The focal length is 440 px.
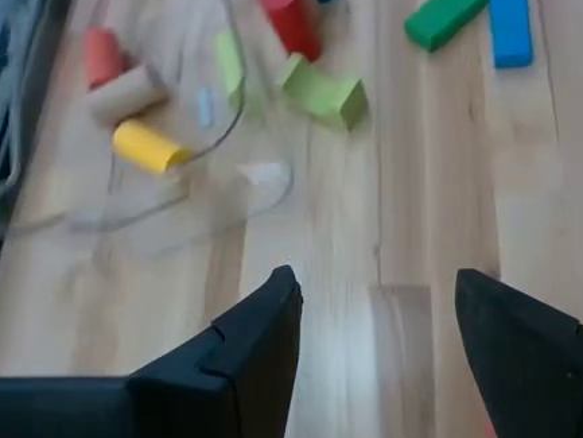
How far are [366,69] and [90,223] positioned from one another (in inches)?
10.18

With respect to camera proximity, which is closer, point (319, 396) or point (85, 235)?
point (319, 396)

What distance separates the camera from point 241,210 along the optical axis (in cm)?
33.5

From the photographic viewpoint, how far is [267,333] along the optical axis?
0.07 meters

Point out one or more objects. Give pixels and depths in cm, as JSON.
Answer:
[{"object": "blue bar", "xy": [510, 18], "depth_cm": 29.2}, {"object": "green block", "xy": [444, 11], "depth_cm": 31.2}]

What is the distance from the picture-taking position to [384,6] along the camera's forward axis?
0.35 metres

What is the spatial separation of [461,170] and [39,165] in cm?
37.0

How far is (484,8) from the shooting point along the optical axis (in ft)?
1.04

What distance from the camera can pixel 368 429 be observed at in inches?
10.12

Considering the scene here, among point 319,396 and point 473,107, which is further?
point 473,107

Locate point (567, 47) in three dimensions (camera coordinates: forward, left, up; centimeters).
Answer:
(28.6, -19.5, 12.1)

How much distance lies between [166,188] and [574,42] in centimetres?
32.6

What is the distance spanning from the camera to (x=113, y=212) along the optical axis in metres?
0.38

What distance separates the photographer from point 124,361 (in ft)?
1.08

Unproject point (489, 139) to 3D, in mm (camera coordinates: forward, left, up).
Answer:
(286, -136, 55)

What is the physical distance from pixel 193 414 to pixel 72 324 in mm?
350

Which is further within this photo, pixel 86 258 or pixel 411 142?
pixel 86 258

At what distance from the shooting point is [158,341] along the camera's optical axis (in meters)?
0.32
